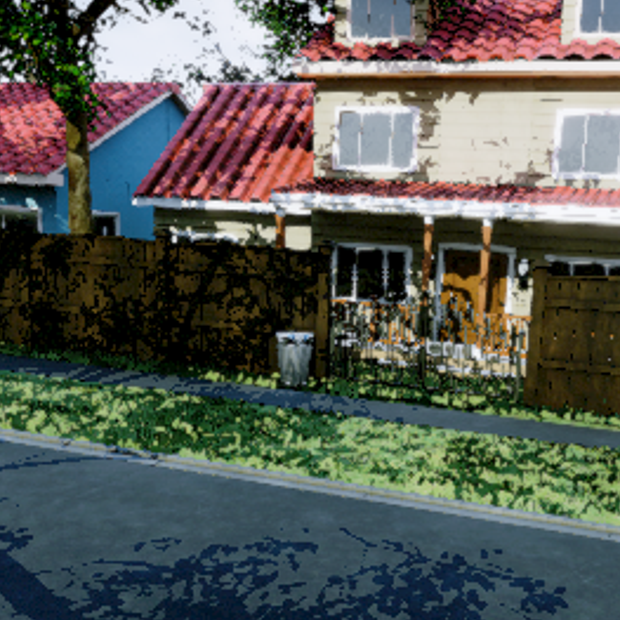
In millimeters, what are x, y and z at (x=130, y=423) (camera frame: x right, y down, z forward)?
(-2540, 1718, 11496)

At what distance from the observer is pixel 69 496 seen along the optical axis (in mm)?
8530

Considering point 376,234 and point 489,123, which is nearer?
point 489,123

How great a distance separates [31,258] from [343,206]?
6454 millimetres

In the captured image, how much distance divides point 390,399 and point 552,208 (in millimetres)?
4734

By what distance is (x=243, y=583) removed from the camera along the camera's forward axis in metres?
6.36

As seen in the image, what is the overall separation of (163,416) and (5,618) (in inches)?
222

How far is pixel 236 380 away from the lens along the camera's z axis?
14.3 metres

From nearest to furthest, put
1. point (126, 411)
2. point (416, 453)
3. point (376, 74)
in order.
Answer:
point (416, 453) < point (126, 411) < point (376, 74)

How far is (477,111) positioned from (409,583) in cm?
1237

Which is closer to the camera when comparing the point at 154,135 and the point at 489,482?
the point at 489,482

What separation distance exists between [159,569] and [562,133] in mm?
12695

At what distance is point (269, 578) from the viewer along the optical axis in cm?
644

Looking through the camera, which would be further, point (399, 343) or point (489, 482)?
point (399, 343)

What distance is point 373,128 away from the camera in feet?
57.5

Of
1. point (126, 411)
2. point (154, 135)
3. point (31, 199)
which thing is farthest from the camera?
point (154, 135)

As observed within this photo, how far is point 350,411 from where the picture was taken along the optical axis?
40.0 ft

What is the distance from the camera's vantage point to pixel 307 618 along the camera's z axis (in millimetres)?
5727

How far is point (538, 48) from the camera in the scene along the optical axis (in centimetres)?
1560

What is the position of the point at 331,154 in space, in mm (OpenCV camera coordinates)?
(626, -3462, 17976)

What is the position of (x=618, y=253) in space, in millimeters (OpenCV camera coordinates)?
(6518, -1181, 15281)

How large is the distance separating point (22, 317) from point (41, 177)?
19.8ft

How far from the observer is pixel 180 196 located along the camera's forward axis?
67.5ft
